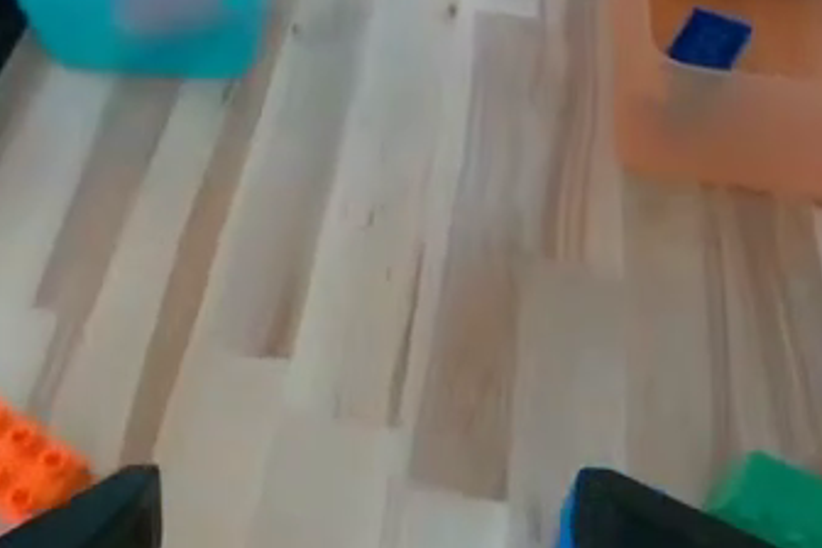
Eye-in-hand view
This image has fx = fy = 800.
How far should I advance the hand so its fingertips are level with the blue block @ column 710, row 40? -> 33.2 cm in the pointing direction.
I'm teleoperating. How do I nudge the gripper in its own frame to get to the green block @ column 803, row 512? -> Move the gripper 15.2 cm right, 7.8 cm down and 13.2 cm forward.
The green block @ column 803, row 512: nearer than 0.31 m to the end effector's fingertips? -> yes
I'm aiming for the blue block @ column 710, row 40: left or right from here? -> It's right for the blue block @ column 710, row 40.
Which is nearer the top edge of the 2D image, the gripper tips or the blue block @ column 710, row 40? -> The blue block @ column 710, row 40 is nearer the top of the 2D image than the gripper tips.
